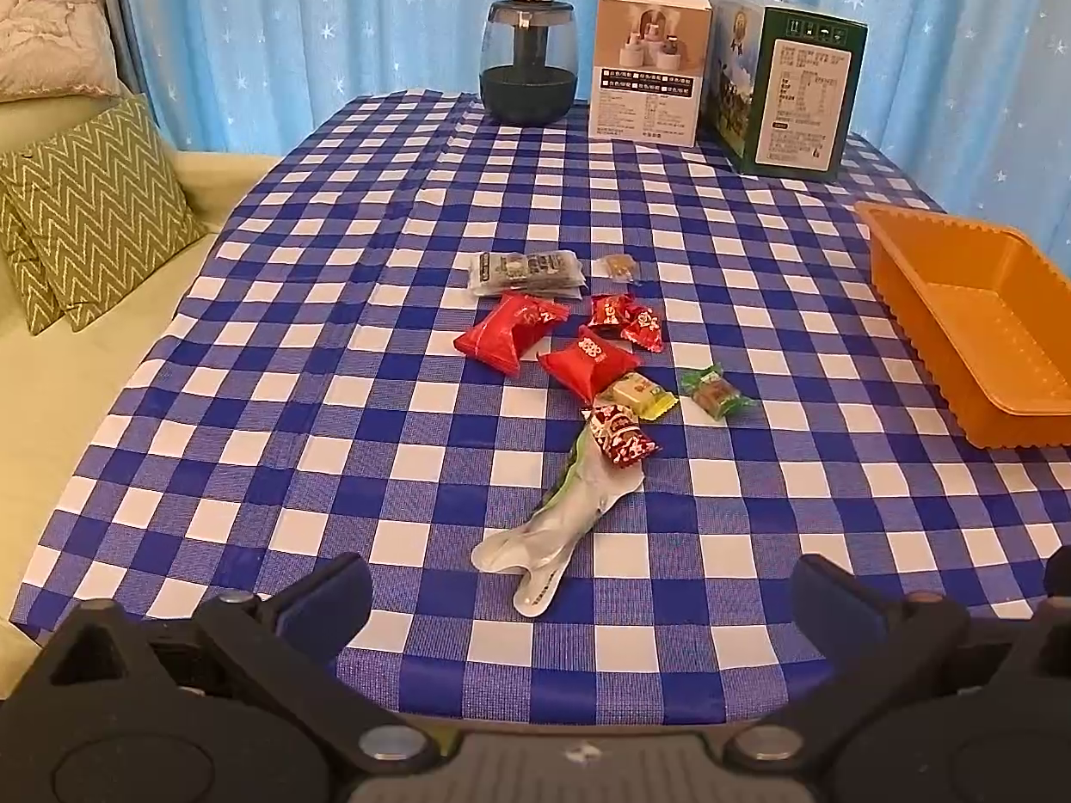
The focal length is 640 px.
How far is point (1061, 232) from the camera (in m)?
0.890
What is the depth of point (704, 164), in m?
0.688
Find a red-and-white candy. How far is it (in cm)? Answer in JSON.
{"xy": [621, 440], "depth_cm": 35.5}
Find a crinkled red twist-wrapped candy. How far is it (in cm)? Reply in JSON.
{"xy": [621, 314], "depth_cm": 43.9}
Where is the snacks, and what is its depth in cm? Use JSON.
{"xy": [591, 367], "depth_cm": 38.5}
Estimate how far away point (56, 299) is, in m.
0.928
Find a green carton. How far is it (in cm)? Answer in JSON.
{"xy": [789, 83], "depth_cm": 61.3}
